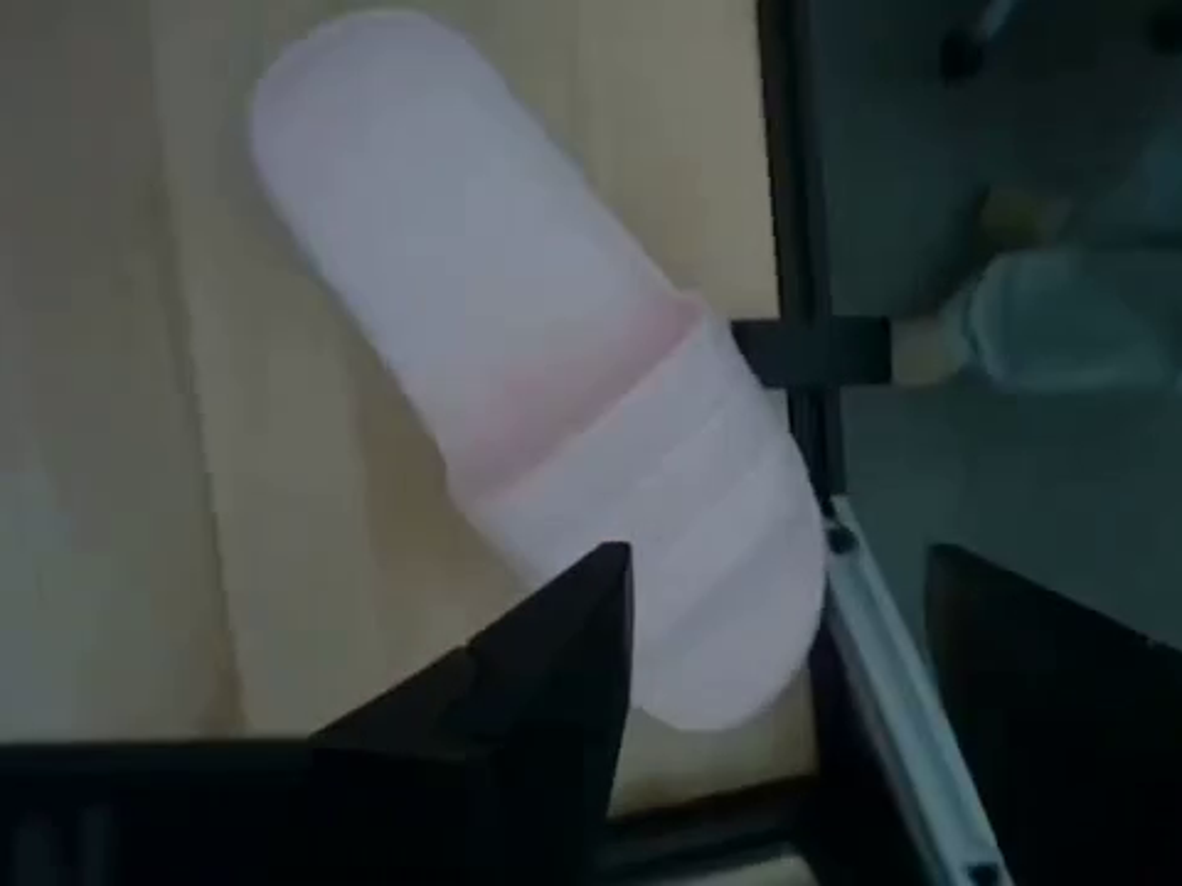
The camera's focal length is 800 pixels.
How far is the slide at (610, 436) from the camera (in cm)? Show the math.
Real span ≈ 26.1 cm
Opposite edges: (276, 60), (805, 654)
Span in pixels = sqrt((805 - 276)^2 + (654 - 60)^2) = 795 px
Depth = focal length * real span / span in pixels = 800 * 26.1 / 795 = 26.3 cm
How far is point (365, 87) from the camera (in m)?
0.25
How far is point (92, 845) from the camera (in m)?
0.04
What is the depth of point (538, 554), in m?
0.23
